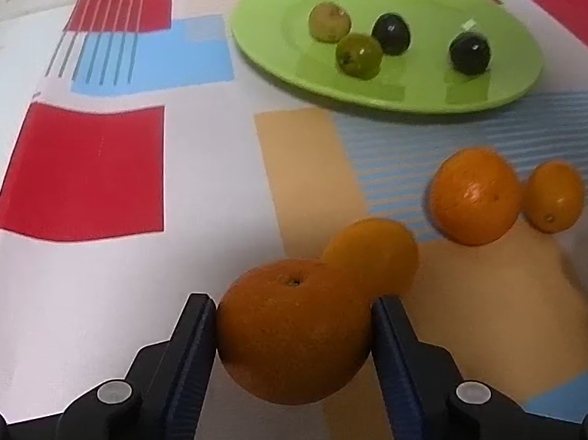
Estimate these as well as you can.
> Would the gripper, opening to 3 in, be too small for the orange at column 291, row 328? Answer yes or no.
No
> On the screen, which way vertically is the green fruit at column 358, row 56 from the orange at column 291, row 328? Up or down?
Up
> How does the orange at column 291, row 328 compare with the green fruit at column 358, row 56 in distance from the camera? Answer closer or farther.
Closer
